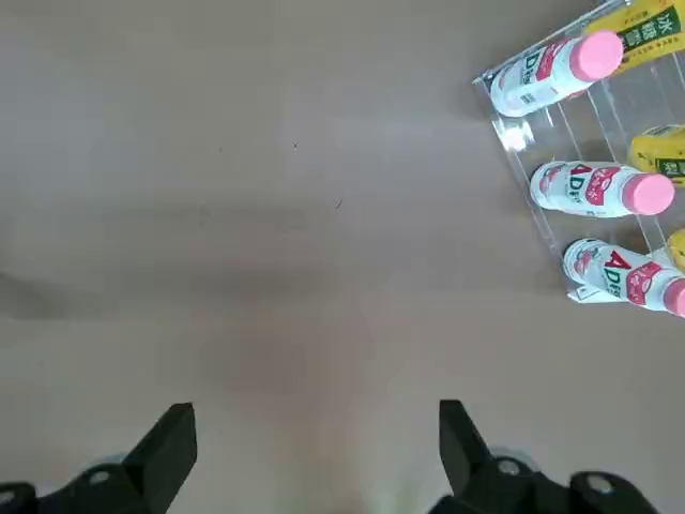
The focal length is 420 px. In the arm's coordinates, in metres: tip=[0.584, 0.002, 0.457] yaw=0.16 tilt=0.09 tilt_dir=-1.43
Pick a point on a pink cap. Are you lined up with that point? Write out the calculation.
Pink cap: pixel (597, 53)
Where the gripper would land: (339, 234)
Offset right in the image ≈ 0.231 m
Offset up in the image ≈ 0.187 m
Image right, in the arm's axes = (cos(yaw), sin(yaw)) = (cos(0.16), sin(0.16)) = (0.987, 0.159)
Image up, in the arm's axes = (-sin(yaw), cos(yaw)) = (-0.159, 0.987)
Move = offset right · image right + offset up · image up = 0.231 · (0.987, 0.159) + 0.187 · (-0.159, 0.987) = (0.198, 0.221) m
New position = tip + move = (0.584, 0.002) + (0.198, 0.221) = (0.782, 0.223) m
Length of the move = √(0.198² + 0.221²) = 0.297 m
Lined up (within 0.02 m)? 0.297 ≥ 0.02, so no
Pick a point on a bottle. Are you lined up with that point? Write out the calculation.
Bottle: pixel (562, 69)
Where the gripper would land: (339, 234)
Offset right in the image ≈ 0.213 m
Offset up in the image ≈ 0.180 m
Image right, in the arm's axes = (cos(yaw), sin(yaw)) = (cos(0.16), sin(0.16)) = (0.987, 0.159)
Image up, in the arm's axes = (-sin(yaw), cos(yaw)) = (-0.159, 0.987)
Move = offset right · image right + offset up · image up = 0.213 · (0.987, 0.159) + 0.180 · (-0.159, 0.987) = (0.182, 0.212) m
New position = tip + move = (0.584, 0.002) + (0.182, 0.212) = (0.766, 0.214) m
Length of the move = √(0.182² + 0.212²) = 0.279 m
Lined up (within 0.02 m)? 0.279 ≥ 0.02, so no
